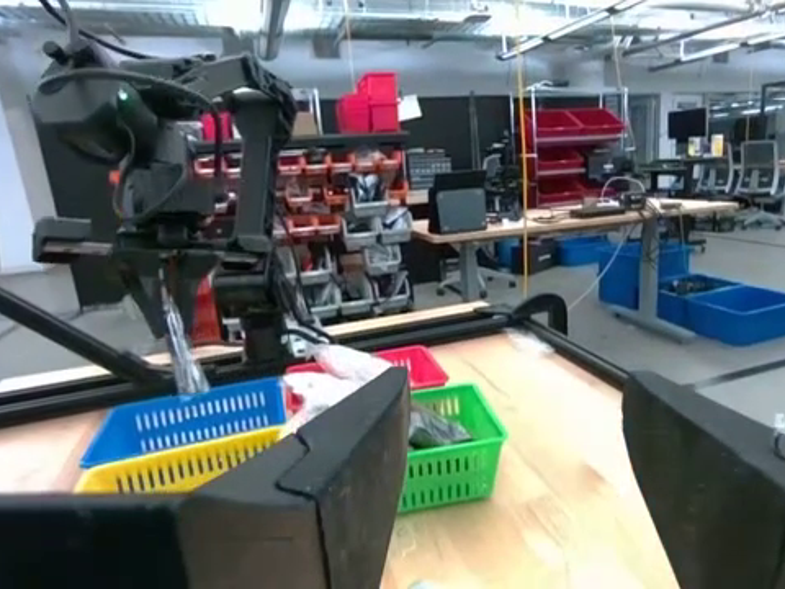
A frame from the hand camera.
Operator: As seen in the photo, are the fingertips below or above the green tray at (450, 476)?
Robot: Above
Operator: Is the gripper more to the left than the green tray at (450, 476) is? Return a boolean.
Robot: False
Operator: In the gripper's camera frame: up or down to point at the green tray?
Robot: Down
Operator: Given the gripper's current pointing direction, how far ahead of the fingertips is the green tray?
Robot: 0.229 meters
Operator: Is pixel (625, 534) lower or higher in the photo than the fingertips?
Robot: Lower
